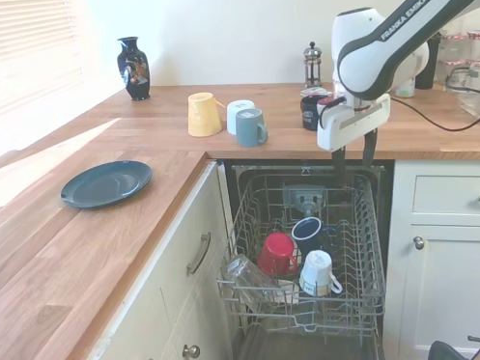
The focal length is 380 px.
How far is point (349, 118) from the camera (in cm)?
76.2
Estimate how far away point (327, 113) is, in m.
0.734
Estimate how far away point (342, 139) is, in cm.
75.9
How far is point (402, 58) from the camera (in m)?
0.564
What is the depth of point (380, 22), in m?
0.678
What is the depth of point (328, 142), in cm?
73.9
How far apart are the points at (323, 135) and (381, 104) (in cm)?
17.1
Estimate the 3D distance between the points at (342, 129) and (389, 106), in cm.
15.2
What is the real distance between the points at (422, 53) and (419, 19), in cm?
13.5
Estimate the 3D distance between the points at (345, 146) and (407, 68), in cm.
21.9
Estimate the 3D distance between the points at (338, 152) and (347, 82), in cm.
20.2
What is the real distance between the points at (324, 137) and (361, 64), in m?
0.194
